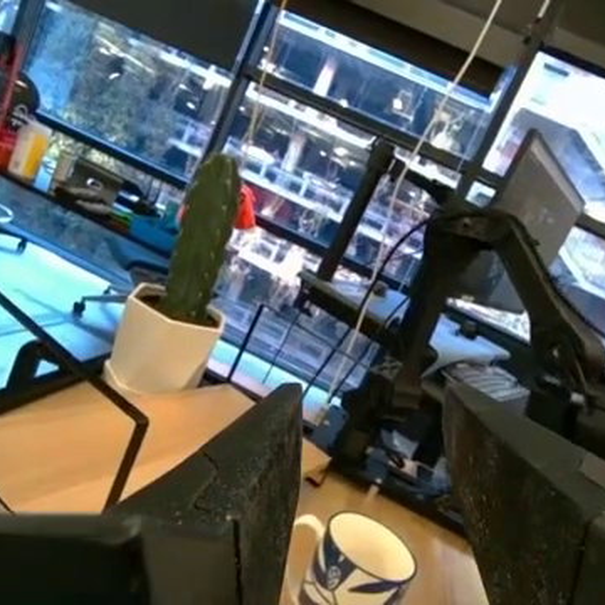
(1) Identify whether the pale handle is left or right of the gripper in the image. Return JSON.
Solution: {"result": "left"}
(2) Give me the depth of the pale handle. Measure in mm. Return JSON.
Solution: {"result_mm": 496}
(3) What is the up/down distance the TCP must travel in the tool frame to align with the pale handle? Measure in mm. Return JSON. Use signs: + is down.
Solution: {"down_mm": 299}
